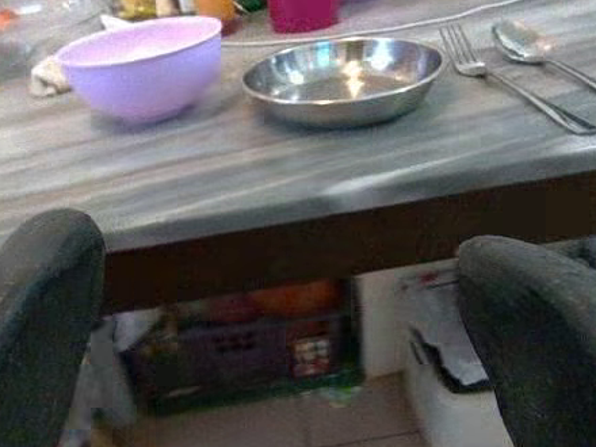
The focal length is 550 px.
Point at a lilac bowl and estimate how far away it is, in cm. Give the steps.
Position in the image: (138, 73)
Endpoints: (73, 89), (219, 54)
Apparent size = √((219 − 73)² + (89 − 54)²) = 150 px
True size ≈ 12.2 cm
Distance from the camera = focal length × true size ÷ apparent size = 550 × 12.2 ÷ 150 = 44.7 cm
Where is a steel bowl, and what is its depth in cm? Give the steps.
Position in the image: (348, 83)
Endpoints: (244, 82), (431, 82)
Apparent size = 431 − 244 = 187 px
True size ≈ 14.5 cm
Distance from the camera = focal length × true size ÷ apparent size = 550 × 14.5 ÷ 187 = 42.6 cm
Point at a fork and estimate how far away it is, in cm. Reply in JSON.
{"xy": [469, 67], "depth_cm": 46.0}
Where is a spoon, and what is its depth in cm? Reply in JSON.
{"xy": [523, 46], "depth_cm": 46.1}
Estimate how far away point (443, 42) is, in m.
0.540
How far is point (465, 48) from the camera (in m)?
0.513
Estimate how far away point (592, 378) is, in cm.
6.6
